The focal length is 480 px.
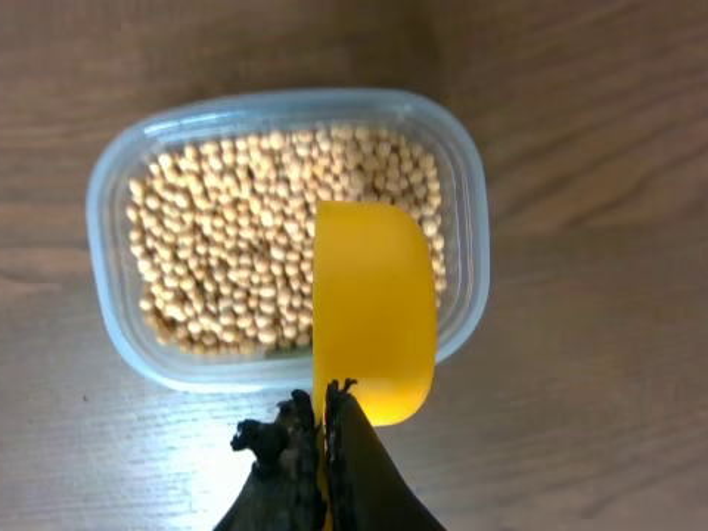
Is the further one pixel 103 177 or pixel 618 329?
pixel 618 329

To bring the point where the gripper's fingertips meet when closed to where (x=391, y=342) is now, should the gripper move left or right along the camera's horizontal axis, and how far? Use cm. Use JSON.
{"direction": "right", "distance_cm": 1.9}

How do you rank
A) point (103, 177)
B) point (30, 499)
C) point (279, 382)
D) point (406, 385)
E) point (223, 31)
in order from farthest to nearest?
point (30, 499) → point (223, 31) → point (279, 382) → point (103, 177) → point (406, 385)

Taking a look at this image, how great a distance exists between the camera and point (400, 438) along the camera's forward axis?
0.287m

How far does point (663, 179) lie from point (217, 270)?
246 mm

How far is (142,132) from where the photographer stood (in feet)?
0.578

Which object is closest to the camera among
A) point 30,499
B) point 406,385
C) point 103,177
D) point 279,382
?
point 406,385

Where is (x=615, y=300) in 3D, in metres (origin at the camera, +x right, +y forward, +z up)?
(0.148, 0.288, -0.020)

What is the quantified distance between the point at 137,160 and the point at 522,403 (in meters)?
0.247

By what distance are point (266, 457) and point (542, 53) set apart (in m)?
0.261

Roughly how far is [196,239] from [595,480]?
27.5cm

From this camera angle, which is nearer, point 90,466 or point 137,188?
point 137,188

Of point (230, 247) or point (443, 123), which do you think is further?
point (230, 247)

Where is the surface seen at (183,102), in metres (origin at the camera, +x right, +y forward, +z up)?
(-0.090, 0.244, 0.086)

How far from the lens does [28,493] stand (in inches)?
10.49

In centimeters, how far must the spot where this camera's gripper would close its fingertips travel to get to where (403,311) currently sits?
3.9

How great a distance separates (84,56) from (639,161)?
0.303 m

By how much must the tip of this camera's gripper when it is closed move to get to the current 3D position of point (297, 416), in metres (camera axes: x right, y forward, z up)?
(-0.001, -0.006, 0.006)

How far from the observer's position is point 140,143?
180 mm

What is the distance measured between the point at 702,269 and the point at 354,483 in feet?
0.987

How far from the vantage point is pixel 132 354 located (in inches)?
7.40

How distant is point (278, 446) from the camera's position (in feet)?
0.251

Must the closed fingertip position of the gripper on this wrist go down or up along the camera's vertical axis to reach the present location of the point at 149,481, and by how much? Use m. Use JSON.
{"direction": "down", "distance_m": 0.095}

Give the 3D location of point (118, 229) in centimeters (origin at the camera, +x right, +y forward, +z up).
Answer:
(-9.8, 18.9, 1.5)

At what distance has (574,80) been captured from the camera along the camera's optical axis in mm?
266

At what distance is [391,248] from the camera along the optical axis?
0.122 m

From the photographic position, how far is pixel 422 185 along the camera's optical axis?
20.8cm
